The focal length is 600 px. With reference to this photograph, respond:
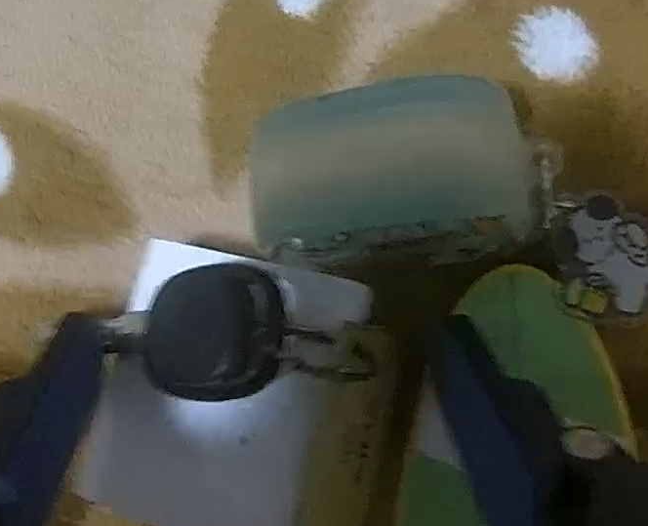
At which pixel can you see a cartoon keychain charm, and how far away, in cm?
(611, 253), 12.8 cm

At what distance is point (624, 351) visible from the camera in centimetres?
12.5

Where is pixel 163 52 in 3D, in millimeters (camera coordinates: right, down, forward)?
(-48, -63, 169)

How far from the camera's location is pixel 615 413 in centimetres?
11.7

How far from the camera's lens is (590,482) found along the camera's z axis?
7.3 cm

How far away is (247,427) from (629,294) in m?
0.088

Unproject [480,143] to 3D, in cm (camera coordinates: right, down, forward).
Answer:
(2.6, -1.9, 9.5)

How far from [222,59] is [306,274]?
0.254ft

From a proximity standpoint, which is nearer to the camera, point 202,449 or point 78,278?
point 202,449

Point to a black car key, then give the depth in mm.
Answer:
(216,336), 113 mm

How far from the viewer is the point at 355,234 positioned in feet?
0.341

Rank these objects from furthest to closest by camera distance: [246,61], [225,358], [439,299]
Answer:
[246,61] → [439,299] → [225,358]

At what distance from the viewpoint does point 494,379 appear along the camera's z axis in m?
0.096

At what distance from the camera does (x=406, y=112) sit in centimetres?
9.7

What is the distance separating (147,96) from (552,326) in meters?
0.126

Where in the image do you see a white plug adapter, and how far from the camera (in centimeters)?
[211, 467], 11.5 centimeters

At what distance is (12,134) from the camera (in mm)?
171

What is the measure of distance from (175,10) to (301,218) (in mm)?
107

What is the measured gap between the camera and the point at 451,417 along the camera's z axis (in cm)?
10.1

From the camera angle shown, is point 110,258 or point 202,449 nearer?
point 202,449

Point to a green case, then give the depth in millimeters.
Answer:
(386, 160), 97 millimeters
